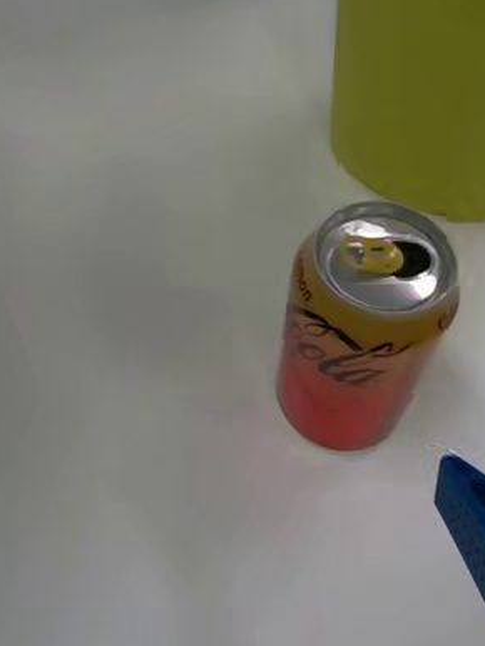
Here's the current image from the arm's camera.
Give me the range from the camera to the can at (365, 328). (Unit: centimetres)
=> Roughly 24.6 cm.
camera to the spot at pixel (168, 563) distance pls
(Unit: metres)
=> I'd estimate 0.309 m.
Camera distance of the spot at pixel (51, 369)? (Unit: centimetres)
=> Approximately 35.9 cm.
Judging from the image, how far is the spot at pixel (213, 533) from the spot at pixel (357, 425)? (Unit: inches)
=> That's roughly 3.4 in.
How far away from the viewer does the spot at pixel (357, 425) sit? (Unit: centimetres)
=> The depth is 30.8 cm.
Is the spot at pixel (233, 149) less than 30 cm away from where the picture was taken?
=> No.
